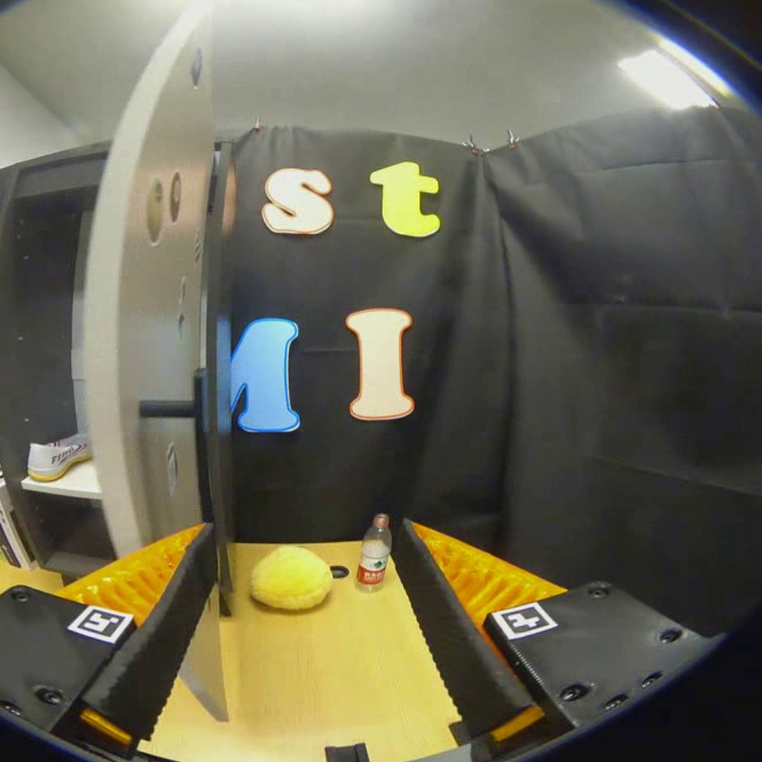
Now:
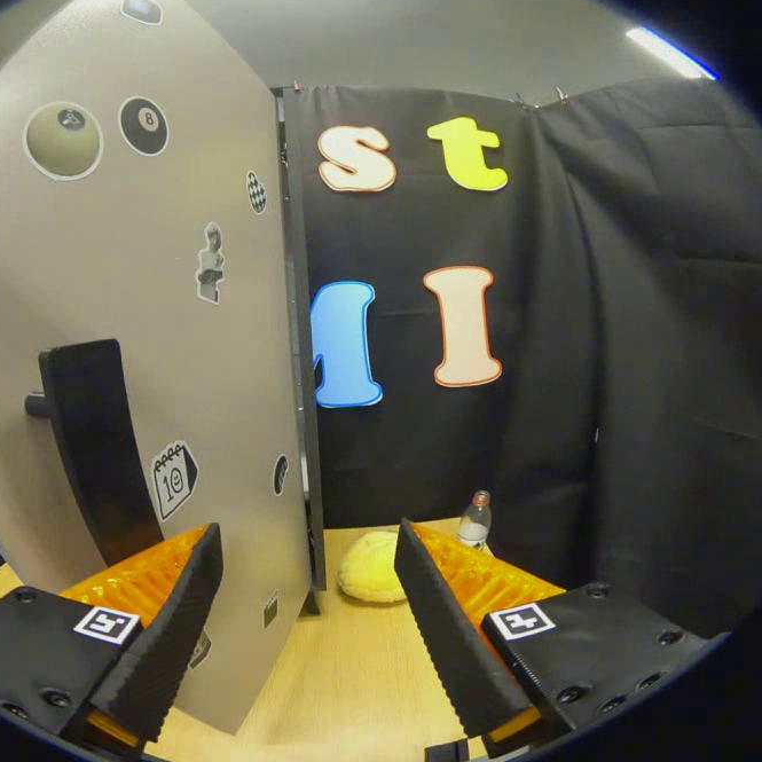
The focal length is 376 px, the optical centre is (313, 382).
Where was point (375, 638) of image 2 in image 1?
[281, 641]
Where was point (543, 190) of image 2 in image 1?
[475, 235]
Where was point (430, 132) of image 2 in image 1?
[373, 176]
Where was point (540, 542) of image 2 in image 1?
hidden
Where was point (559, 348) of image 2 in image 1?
[472, 386]
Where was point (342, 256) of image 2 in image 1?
[270, 294]
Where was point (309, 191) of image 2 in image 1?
[247, 232]
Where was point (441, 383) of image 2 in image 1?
[355, 415]
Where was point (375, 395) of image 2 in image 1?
[293, 423]
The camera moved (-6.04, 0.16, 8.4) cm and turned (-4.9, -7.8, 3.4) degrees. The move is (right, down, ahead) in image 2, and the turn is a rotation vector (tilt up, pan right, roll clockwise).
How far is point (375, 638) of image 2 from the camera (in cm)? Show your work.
In image 1: (281, 641)
Lens distortion: too large to triangulate
Estimated depth ≈ 48.3 cm
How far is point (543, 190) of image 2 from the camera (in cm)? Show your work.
In image 1: (475, 235)
Lens distortion: too large to triangulate
Estimated depth ≈ 71.9 cm
